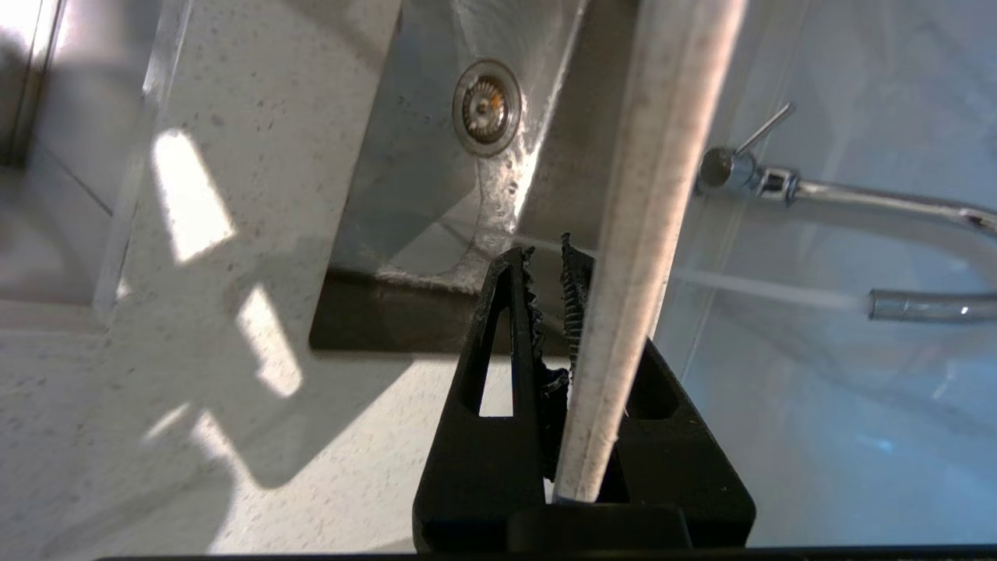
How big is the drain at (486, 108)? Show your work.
Physical size ≈ 11.8 cm
Endpoints: (486, 59), (486, 156)
Size in pixels = 156 − 59 = 97 px
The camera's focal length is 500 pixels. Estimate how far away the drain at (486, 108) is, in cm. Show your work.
Depth = focal length × physical size ÷ size in pixels = 500 × 11.8 ÷ 97 = 60.8 cm
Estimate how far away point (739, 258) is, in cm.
62.6
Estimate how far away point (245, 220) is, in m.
0.253
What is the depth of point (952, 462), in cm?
48.7
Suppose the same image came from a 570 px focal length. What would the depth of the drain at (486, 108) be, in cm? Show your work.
Depth = focal length × physical size ÷ size in pixels = 570 × 11.8 ÷ 97 = 69.3 cm
